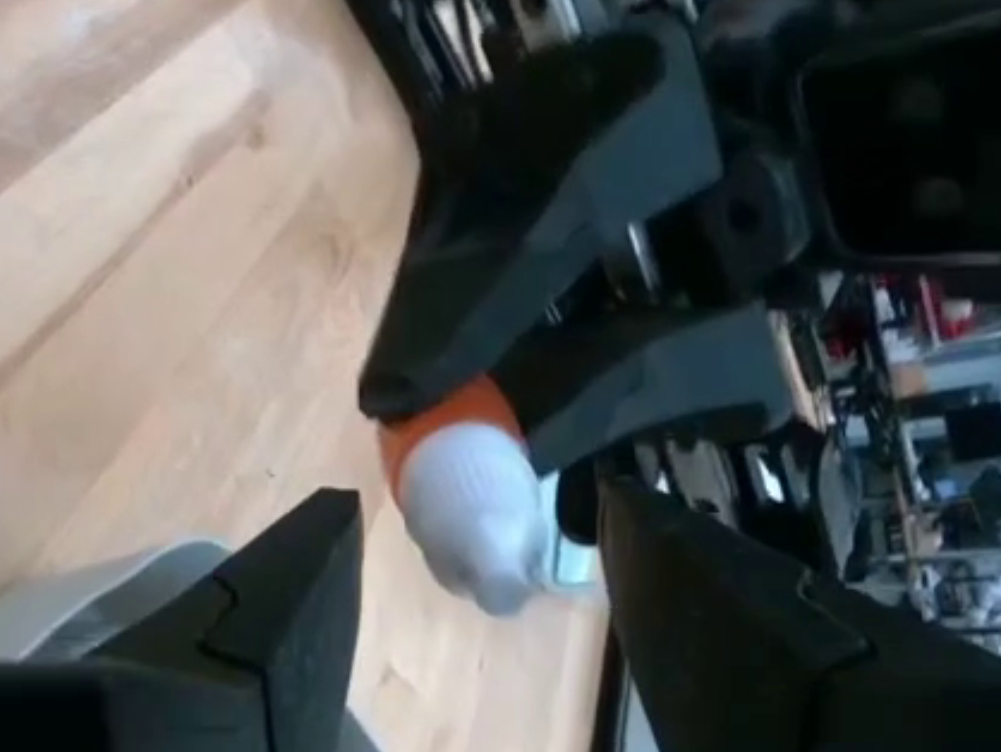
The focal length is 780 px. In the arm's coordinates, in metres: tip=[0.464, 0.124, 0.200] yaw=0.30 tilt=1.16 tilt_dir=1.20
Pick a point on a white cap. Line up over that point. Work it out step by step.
White cap: at (472, 501)
Where the gripper would land: (484, 504)
Error right in the image ~ -0.010 m
Error up in the image ~ -0.003 m
Image right, in the arm's axes = (cos(yaw), sin(yaw)) = (cos(0.30), sin(0.30)) = (0.955, 0.296)
Image up, in the arm's axes = (-sin(yaw), cos(yaw)) = (-0.296, 0.955)
Move = error right * image right + error up * image up = -0.010 * (0.955, 0.296) + (-0.003) * (-0.296, 0.955) = (-0.009, -0.006) m
Goal = tip + move = (0.464, 0.124) + (-0.009, -0.006) = (0.455, 0.118) m
Distance to move = sqrt((-0.009)**2 + (-0.006)**2) = 0.011 m
Lined up before moving (within 0.02 m)? 0.011 < 0.02, so yes
